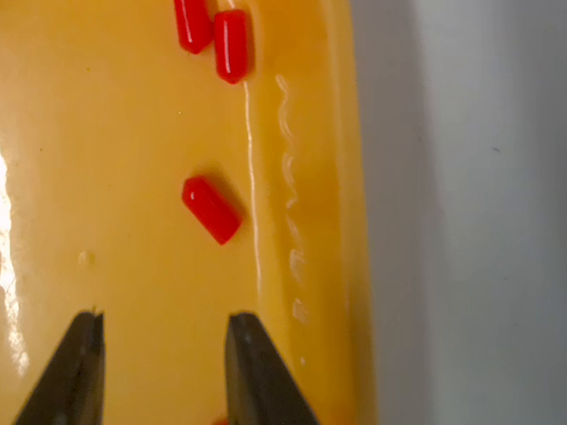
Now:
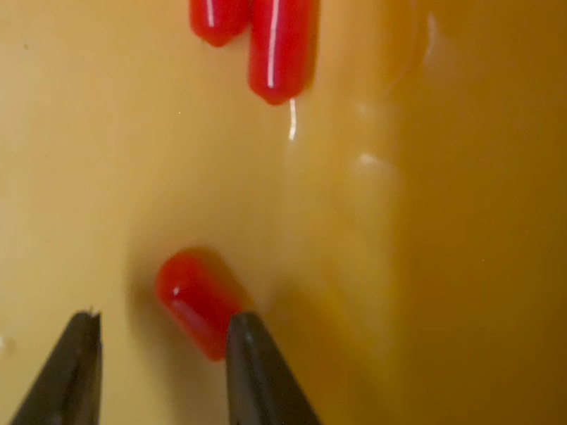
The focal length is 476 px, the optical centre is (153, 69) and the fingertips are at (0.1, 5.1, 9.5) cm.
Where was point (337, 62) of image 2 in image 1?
[264, 55]
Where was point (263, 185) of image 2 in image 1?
[235, 133]
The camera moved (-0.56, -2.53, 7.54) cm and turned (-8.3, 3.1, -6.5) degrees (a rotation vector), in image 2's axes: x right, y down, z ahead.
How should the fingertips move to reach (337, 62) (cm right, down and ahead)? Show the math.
Same point in image 1: (264, 55)
Lens distortion: small
Without the rotation = (264, 55) rotated by (8.3, -3.1, 6.5) degrees = (243, -3)
Disparity in x = 243 - 337 = -94 px
Pixels from centre = 243 - 153 = 90 px
Depth = (focal length * move right - pixels from centre * move ahead) / disparity = (476 * (-0.56) - 90 * 7.54) / (-94) = (-266.56 - 678.6) / (-94) = -945.16 / (-94) = 10.1 cm
Right of the camera = (x - centre x) * depth / focal length = (337 - 153) * 10.1 / 476 = 3.9 cm
Down from the camera = (y - centre y) * depth / focal length = (62 - 69) * 10.1 / 476 = -0.1 cm
From the fingertips = (right, down, depth) - fingertips = (3.9, -0.1, 10.1) - (0.1, 5.1, 9.5) = (3.8, -5.2, 0.6) cm
Between the fingers? no
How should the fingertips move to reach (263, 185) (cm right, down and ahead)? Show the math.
Same point in image 1: (235, 133)
Lens distortion: small
Without the rotation = (235, 133) rotated by (8.3, -3.1, 6.5) degrees = (204, 71)
Disparity in y = 71 - 185 = -114 px
Pixels from centre = 71 - 69 = 2 px
Depth = (focal length * move down - pixels from centre * move ahead) / disparity = (476 * (-2.53) - 2 * 7.54) / (-114) = (-1204.28 - 15.08) / (-114) = -1219.36 / (-114) = 10.7 cm
Right of the camera ~ 2.5 cm
Down from the camera ~ 2.4 cm
From the fingertips = (right, down, depth) - fingertips = (2.5, 2.4, 10.7) - (0.1, 5.1, 9.5) = (2.4, -2.7, 1.2) cm
Between the fingers? no
